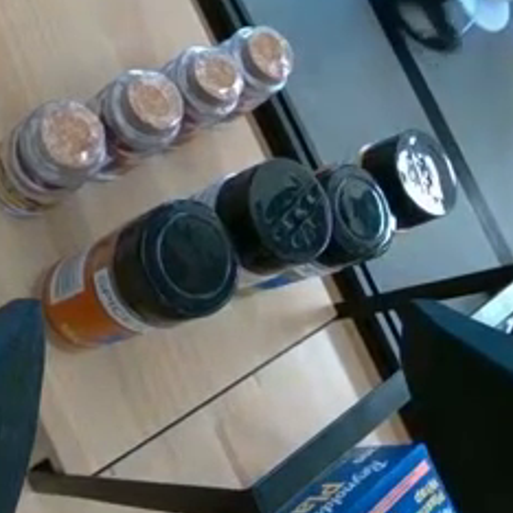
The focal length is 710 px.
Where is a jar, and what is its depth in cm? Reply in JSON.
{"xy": [150, 281], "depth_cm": 24.8}
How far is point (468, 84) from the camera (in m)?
2.130
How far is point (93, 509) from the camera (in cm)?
36.4
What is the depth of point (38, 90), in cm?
36.8
